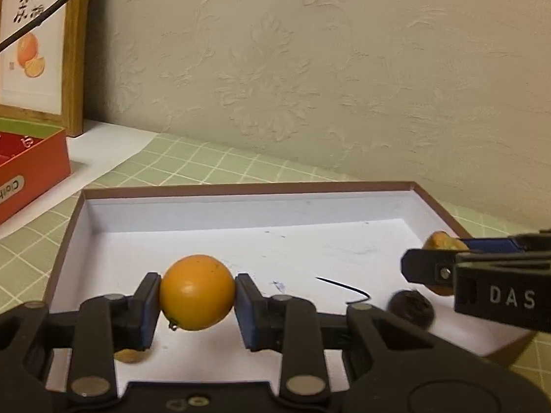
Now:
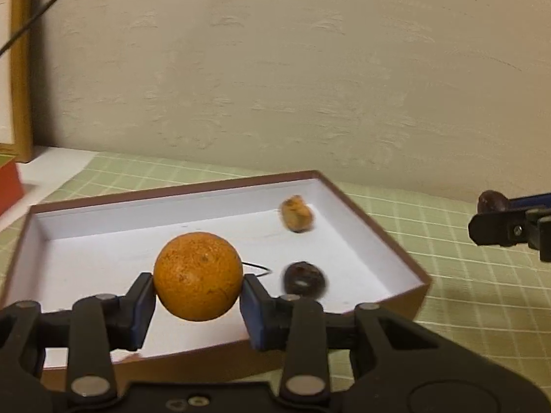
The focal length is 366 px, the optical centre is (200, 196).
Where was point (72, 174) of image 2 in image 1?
[128, 155]
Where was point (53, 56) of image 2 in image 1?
[114, 22]
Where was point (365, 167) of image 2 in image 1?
[452, 183]
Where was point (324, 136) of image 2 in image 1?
[414, 144]
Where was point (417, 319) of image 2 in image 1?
[512, 363]
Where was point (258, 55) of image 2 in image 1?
[353, 44]
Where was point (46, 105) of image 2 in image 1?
[102, 75]
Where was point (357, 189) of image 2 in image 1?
[444, 207]
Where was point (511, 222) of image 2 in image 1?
moved
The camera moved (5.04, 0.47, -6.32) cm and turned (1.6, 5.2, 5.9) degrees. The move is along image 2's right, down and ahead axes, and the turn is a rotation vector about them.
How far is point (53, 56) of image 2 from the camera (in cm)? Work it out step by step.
In image 1: (114, 22)
Lens distortion: too large to triangulate
Depth ~ 57.1 cm
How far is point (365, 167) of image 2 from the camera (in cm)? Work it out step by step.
In image 1: (452, 183)
Lens distortion: too large to triangulate
Depth ~ 48.5 cm
